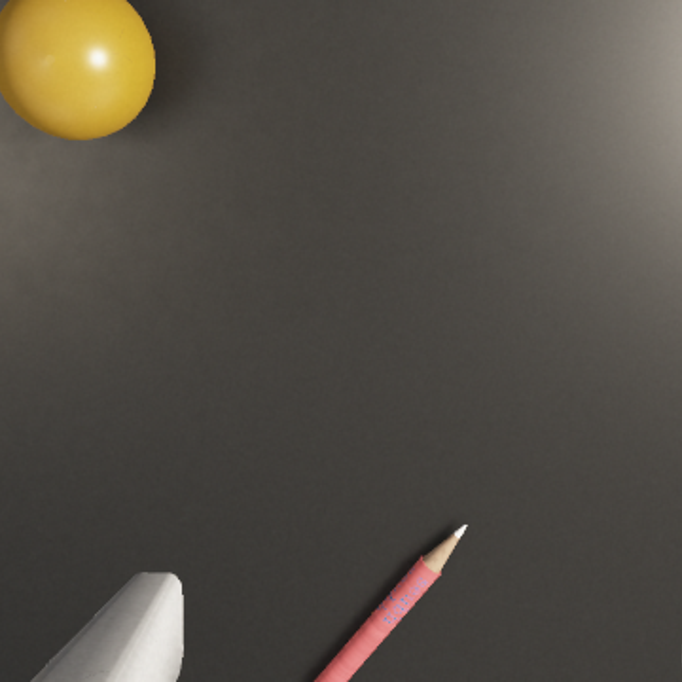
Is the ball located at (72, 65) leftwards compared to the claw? Yes
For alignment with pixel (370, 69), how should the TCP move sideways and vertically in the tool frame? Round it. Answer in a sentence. The offset is 0 inches to the left and 3 inches up.
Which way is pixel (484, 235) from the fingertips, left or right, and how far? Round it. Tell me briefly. 1 inch to the right, roughly.
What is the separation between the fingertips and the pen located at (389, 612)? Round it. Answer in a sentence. The fingertips are 7 inches from the pen located at (389, 612).
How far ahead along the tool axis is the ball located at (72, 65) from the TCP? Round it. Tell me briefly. 5 inches from the fingertips.
